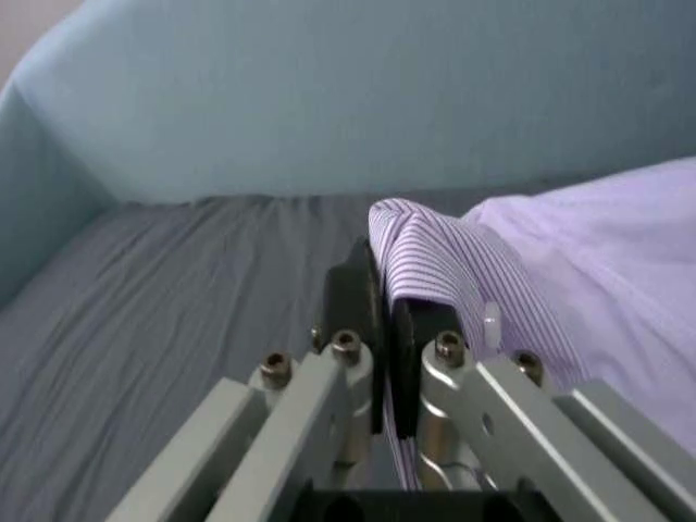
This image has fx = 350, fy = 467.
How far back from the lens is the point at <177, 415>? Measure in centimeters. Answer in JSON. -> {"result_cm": 43.7}
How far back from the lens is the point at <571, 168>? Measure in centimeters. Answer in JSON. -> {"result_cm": 45.0}
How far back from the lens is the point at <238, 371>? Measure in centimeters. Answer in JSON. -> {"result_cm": 45.0}
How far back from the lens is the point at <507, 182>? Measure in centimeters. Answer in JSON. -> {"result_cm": 49.9}
